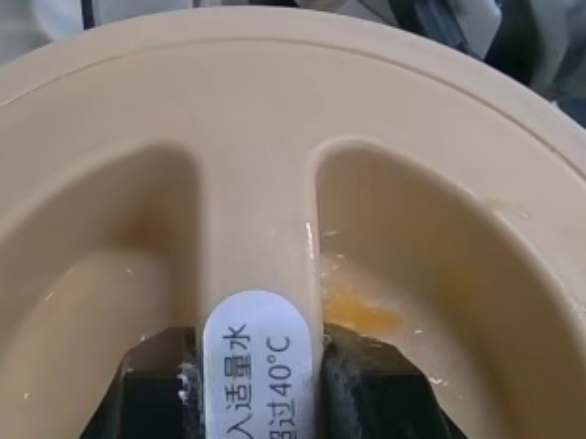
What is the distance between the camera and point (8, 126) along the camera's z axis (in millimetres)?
109

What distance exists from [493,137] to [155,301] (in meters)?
0.055

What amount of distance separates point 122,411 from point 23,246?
42 mm

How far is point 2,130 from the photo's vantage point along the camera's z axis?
0.355 ft

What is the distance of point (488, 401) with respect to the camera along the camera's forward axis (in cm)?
10.9

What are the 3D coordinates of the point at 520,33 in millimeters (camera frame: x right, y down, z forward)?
(59, -48, 214)

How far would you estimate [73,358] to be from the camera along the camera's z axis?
10.7 centimetres

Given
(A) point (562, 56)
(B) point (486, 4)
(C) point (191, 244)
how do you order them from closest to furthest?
(C) point (191, 244)
(B) point (486, 4)
(A) point (562, 56)

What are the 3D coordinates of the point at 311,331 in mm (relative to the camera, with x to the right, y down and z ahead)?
(2, 13, 90)

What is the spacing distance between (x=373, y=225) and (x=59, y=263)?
0.047 meters

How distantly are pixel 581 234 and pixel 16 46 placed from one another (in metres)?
0.306

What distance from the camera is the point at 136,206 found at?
111 mm

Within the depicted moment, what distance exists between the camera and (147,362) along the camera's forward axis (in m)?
0.080

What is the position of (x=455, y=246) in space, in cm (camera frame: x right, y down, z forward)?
(2.3, 0.4, 11.3)

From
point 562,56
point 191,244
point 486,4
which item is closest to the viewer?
point 191,244

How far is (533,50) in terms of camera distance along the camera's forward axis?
0.216 meters

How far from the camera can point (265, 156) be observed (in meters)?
0.107

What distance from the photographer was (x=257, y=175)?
0.105m

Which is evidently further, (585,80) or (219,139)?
(585,80)

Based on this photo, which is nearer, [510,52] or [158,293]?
[158,293]

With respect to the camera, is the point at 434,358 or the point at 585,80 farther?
the point at 585,80

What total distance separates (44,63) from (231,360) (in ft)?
0.196

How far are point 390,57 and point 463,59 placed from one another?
12mm
